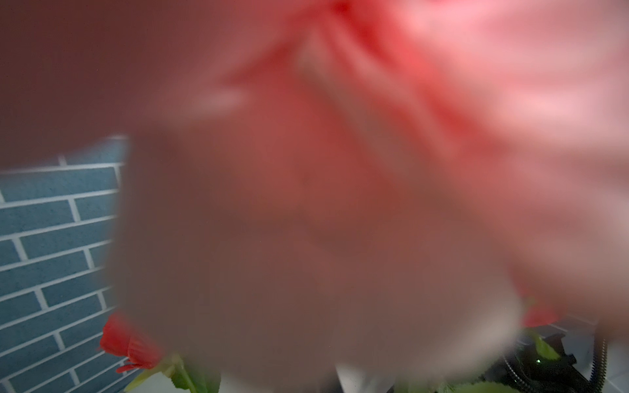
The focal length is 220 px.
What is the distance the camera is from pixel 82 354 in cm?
40.4

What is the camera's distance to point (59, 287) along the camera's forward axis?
360mm

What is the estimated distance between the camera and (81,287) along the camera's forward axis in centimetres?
38.1

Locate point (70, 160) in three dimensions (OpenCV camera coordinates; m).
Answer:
(-0.357, -0.071, 0.332)

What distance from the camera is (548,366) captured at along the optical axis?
0.982 ft

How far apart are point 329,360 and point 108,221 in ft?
1.551

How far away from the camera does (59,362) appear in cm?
38.1

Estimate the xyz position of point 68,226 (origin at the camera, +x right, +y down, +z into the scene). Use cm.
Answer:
(-37.9, 2.3, 34.9)

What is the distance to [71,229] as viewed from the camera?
0.353 m

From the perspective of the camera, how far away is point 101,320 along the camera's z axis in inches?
16.35

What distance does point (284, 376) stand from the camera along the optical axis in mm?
73

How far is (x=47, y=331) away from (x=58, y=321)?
17 millimetres

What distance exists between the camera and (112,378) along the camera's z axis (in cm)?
45.1

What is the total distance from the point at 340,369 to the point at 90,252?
0.487m

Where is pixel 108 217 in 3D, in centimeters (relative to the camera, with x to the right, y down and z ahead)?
(-34.9, 1.1, 38.5)
